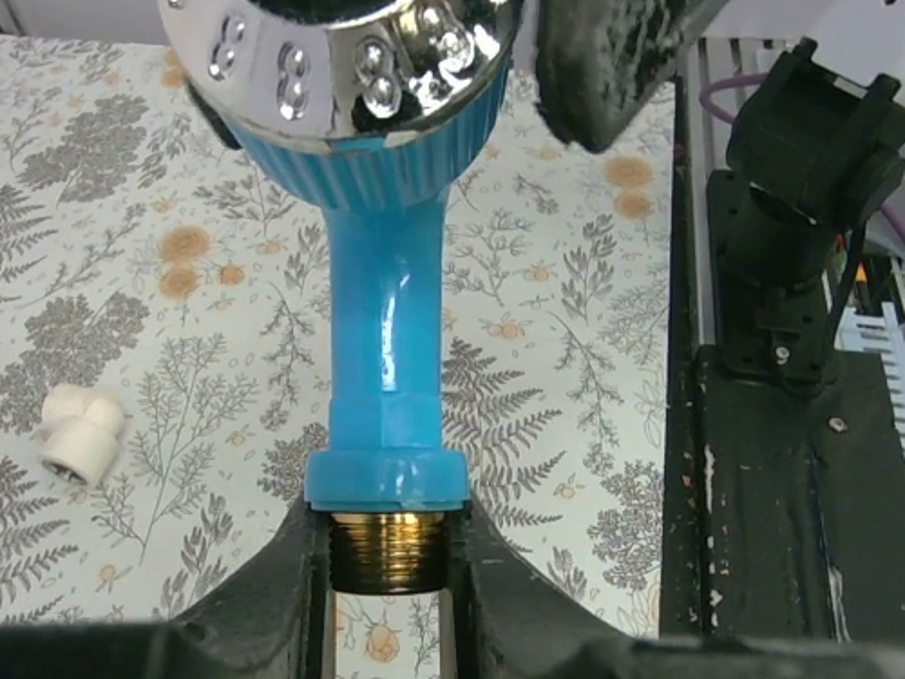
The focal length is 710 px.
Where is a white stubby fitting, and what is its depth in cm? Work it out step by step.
Pixel: (82, 420)
Endpoints: (67, 481), (90, 390)
Apparent size = √((90 - 67)² + (481 - 390)²) = 94 px
Physical size ≈ 5.6 cm
Depth = focal length · physical size / apparent size = 710 · 5.6 / 94 = 42.3 cm
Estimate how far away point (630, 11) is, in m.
0.068
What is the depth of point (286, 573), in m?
0.099
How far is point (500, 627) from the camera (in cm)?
8.2
